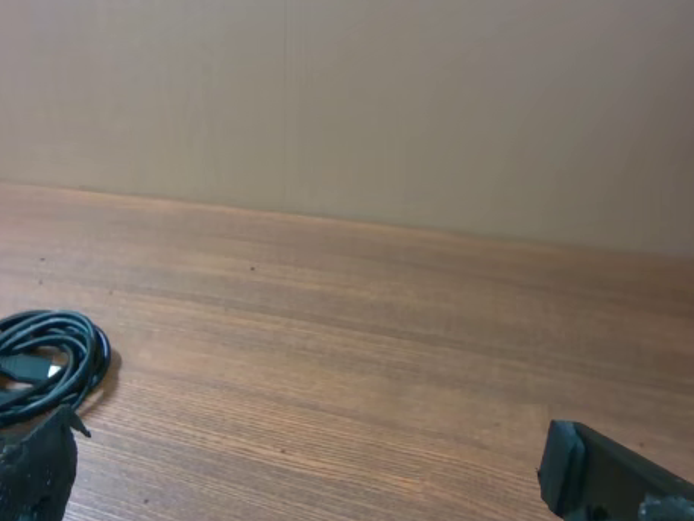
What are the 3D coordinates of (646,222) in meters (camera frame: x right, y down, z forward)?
(0.331, -0.042, 0.564)

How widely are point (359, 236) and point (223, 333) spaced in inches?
9.25

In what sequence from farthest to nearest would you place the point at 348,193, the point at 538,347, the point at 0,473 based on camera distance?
the point at 348,193 → the point at 538,347 → the point at 0,473

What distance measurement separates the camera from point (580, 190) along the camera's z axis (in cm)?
56.4

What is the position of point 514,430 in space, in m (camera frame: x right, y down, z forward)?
(0.110, 0.113, 0.332)

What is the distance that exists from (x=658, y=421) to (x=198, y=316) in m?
0.360

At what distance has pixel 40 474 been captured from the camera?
0.079 m

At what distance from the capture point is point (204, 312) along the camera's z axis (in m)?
0.438

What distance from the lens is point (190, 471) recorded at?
0.948ft

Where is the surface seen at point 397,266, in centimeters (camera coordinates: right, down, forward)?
(5.2, 0.6, 52.7)

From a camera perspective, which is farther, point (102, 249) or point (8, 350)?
point (102, 249)

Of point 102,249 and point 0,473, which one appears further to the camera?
point 102,249

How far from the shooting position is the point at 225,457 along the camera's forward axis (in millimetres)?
299

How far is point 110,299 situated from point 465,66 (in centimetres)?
43.0

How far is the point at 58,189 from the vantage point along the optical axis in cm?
70.3

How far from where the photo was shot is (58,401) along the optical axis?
0.317 m

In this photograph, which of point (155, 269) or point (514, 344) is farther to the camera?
point (155, 269)

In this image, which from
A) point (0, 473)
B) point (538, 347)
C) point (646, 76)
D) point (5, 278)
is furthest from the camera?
point (646, 76)

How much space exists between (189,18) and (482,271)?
439 millimetres

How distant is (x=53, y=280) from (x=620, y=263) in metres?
0.596

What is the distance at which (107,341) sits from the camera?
0.371m

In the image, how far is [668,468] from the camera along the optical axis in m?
0.311

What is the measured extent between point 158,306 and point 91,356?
0.337ft
